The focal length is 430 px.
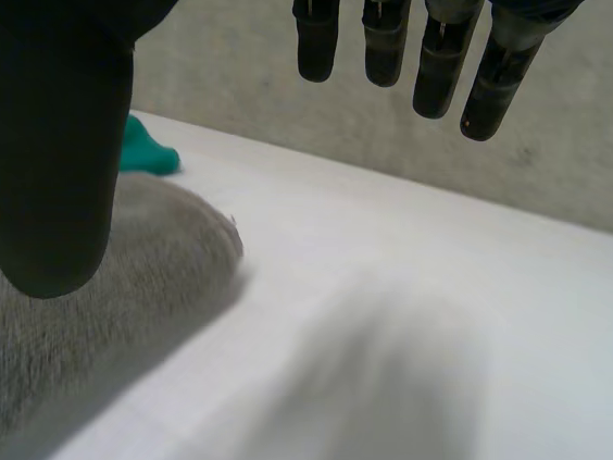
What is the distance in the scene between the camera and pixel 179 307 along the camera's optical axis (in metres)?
0.242

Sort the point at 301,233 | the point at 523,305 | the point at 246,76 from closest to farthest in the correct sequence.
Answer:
the point at 523,305 → the point at 301,233 → the point at 246,76

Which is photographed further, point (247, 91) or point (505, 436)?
point (247, 91)

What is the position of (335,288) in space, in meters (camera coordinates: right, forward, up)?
(0.021, 0.316, -0.043)

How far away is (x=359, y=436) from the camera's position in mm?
198

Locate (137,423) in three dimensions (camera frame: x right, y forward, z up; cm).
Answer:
(-7.4, 18.5, -8.5)

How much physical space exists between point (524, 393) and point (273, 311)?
154mm

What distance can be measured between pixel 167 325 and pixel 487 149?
1.694ft

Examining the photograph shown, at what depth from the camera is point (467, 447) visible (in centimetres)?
20.0

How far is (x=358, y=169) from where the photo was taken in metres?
0.684

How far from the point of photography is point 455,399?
0.228 metres

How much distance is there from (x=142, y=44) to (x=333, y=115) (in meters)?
0.431

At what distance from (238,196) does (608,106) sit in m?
0.455

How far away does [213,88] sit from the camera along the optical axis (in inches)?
30.91

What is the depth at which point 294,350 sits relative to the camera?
0.246 meters

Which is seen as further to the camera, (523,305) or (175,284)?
(523,305)

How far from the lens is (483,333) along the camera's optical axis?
29.0 cm

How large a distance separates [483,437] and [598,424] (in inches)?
2.82

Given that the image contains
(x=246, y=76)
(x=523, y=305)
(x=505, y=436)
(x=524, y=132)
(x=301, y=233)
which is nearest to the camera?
(x=505, y=436)

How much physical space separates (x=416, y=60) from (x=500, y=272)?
0.355 m

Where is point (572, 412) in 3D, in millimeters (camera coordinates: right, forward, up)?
(144, 231, -99)

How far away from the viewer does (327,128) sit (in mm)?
702

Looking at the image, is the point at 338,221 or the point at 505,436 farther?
the point at 338,221
